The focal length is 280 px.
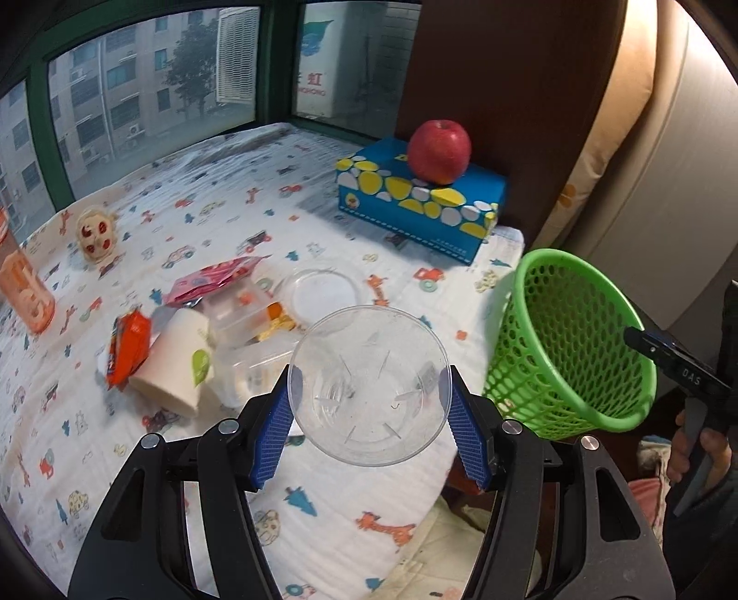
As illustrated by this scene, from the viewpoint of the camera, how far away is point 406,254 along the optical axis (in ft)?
1.233

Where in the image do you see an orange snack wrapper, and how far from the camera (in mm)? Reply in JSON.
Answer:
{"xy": [129, 353], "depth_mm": 152}

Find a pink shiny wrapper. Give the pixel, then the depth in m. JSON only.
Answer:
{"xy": [212, 282], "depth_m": 0.260}

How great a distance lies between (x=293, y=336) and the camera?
0.235 metres

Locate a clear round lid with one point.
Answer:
(323, 296)

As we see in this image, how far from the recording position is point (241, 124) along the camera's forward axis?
2.112ft

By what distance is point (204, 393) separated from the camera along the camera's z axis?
0.735 feet

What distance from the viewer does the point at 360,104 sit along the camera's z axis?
0.908 meters

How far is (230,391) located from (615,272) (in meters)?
0.832

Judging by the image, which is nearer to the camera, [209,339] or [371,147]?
[209,339]

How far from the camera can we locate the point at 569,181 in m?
0.556

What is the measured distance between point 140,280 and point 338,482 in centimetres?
34.8

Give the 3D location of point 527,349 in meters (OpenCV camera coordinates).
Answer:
(0.162, 0.053, 0.261)

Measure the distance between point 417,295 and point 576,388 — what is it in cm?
34.9

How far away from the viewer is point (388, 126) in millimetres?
1023

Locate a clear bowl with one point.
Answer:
(369,388)

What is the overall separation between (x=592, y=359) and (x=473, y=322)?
280 millimetres

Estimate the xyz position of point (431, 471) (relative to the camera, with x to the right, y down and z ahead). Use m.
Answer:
(0.051, 0.146, 0.205)

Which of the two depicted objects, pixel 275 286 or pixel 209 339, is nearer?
pixel 209 339

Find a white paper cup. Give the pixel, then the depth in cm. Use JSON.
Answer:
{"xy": [178, 365], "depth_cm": 18.5}

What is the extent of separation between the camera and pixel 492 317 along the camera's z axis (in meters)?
0.312

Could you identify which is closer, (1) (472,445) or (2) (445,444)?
(1) (472,445)
